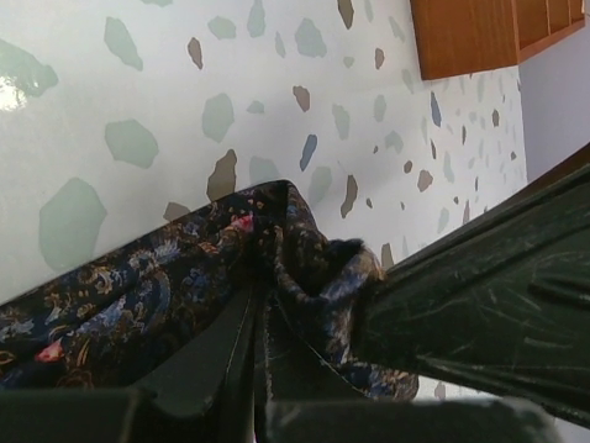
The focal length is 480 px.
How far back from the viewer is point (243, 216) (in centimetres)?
15.0

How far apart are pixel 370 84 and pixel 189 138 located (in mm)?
112

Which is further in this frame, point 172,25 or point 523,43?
point 523,43

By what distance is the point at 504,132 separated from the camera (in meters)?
0.396

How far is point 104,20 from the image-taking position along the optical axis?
115mm

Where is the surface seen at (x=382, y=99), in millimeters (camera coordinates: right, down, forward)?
(41, -58, 229)

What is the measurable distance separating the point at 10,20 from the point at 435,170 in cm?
23.1

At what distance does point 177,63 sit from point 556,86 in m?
0.425

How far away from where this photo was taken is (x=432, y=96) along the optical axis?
10.94 inches

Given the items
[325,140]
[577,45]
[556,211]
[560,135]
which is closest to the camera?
[556,211]

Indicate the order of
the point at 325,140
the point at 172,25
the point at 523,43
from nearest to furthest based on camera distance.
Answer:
1. the point at 172,25
2. the point at 325,140
3. the point at 523,43

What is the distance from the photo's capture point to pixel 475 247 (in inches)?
3.70

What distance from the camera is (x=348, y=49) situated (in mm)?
205

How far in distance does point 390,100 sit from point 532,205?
0.150 m

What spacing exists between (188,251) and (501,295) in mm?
81

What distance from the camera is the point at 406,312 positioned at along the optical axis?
0.095 m

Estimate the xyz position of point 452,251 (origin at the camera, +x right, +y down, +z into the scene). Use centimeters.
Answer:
(3.2, 0.6, 9.8)

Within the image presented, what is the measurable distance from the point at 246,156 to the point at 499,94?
302 millimetres

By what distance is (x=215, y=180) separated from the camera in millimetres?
145

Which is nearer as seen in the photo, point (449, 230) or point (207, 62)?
point (207, 62)

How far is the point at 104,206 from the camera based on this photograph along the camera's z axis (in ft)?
0.380

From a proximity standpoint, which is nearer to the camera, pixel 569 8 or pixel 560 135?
pixel 569 8

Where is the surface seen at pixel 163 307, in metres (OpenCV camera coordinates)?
(-0.035, 0.023, 0.126)
